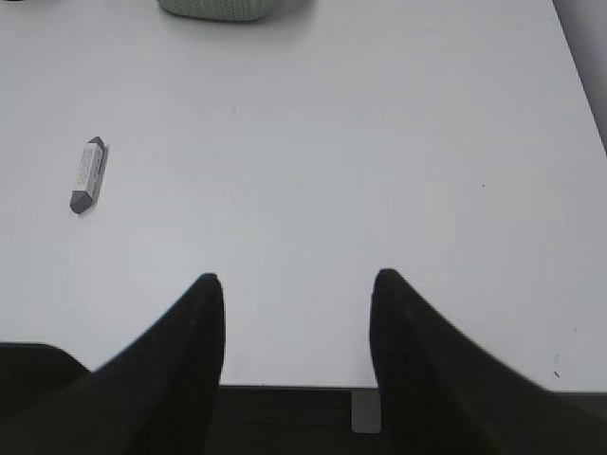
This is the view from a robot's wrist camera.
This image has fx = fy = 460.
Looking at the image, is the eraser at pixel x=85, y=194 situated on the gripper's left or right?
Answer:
left
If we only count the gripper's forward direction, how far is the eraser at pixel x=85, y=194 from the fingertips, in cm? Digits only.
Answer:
23.2
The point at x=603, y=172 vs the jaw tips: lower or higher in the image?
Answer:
higher
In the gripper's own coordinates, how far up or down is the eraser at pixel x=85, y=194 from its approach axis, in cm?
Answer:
6.3 down
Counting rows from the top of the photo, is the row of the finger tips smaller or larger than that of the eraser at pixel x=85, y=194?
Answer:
larger
